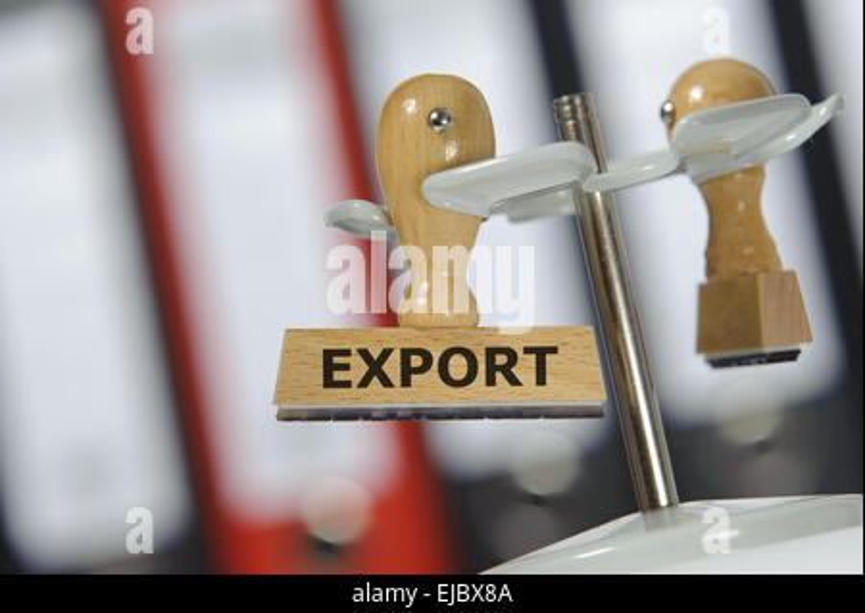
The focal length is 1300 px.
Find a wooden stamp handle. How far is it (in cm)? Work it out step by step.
Pixel: (402, 170)
Edge pixels: (429, 75), (435, 325)
Span in the image = √((435 - 429)² + (325 - 75)²) = 250 px
Physical span ≈ 5.7 cm
Distance from the camera = focal length · physical span / span in the image = 1300 · 5.7 / 250 = 29.6 cm
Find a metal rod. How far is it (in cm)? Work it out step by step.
Pixel: (619, 318)
Edge pixels: (573, 95), (658, 506)
Span in the image = √((658 - 573)² + (506 - 95)²) = 420 px
Physical span ≈ 10.1 cm
Distance from the camera = focal length · physical span / span in the image = 1300 · 10.1 / 420 = 31.3 cm
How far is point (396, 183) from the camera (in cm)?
29.9
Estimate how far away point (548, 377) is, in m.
0.288
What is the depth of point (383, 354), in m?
0.290
